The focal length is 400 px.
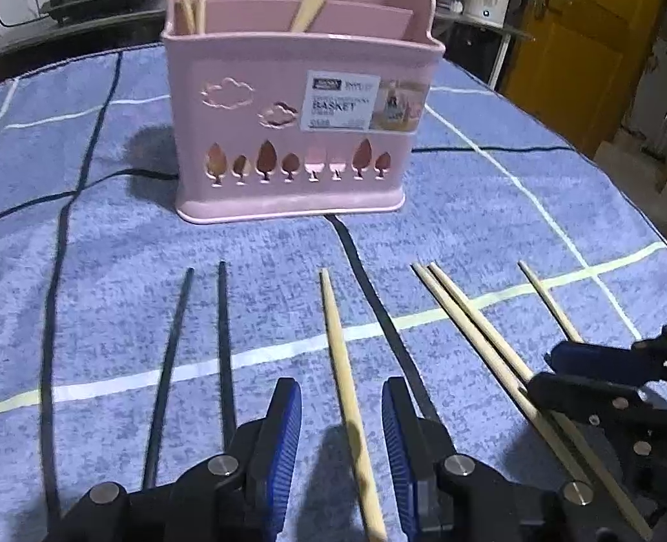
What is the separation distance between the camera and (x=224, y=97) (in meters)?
0.178

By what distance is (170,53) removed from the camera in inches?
6.10

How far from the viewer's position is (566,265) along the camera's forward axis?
0.786ft

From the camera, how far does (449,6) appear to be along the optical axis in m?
1.129

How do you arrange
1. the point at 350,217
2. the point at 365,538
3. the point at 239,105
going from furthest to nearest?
the point at 350,217
the point at 239,105
the point at 365,538

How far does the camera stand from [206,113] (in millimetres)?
181

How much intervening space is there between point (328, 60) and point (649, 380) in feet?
0.714

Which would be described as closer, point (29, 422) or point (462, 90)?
point (29, 422)

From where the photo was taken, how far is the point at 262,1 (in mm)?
180

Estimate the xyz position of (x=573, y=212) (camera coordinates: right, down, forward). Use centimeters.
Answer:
(20.2, -5.2, 28.9)

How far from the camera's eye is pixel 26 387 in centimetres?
13.4

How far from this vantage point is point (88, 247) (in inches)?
7.55

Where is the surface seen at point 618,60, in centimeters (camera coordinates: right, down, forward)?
(134.0, -102.5, 132.6)

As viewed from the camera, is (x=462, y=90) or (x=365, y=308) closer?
(x=365, y=308)

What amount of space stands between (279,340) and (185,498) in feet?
0.362

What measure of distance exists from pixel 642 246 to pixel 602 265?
0.084m

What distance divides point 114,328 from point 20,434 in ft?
0.227

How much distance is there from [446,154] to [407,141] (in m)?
0.112

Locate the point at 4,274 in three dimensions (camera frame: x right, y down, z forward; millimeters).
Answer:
(-188, 0, 169)

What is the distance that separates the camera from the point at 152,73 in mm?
385

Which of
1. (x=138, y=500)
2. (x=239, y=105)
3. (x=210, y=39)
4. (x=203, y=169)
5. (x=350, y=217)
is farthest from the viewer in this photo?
(x=350, y=217)

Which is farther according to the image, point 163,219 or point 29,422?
point 163,219
